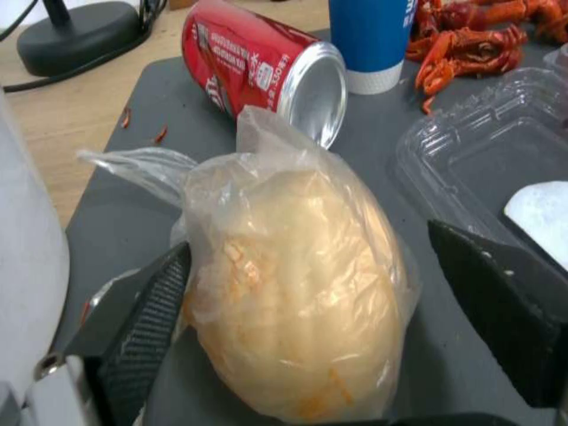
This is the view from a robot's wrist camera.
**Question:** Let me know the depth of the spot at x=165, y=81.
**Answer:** 31.6 centimetres

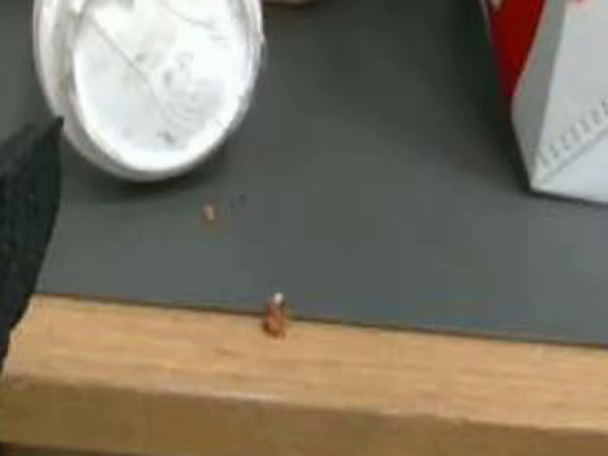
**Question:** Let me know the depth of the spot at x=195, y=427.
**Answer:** 23.7 centimetres

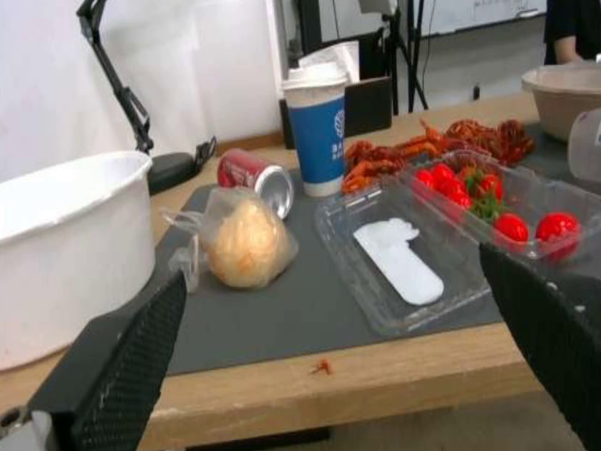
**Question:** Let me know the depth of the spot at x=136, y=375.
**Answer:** 8.7 centimetres

